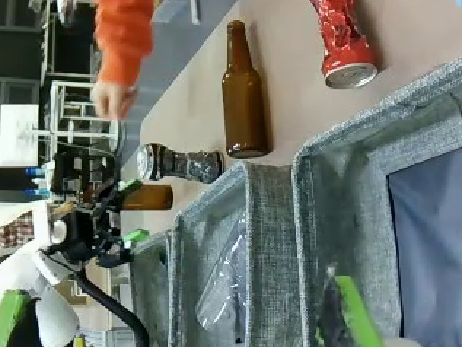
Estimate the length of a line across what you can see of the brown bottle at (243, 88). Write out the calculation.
True span ≈ 5.1 cm
Edges: (223, 90), (261, 88)
Span in the image = √((261 − 223)² + (90 − 88)²) = 38 px
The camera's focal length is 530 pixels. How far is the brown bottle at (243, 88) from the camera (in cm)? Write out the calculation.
Distance = focal length × true span / span in the image = 530 × 5.1 / 38 = 71.1 cm
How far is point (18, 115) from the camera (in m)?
4.838
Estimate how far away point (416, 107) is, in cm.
34.4
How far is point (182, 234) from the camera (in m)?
0.778
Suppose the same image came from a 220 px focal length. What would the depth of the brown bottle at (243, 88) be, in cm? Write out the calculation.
Distance = focal length × true span / span in the image = 220 × 5.1 / 38 = 29.5 cm
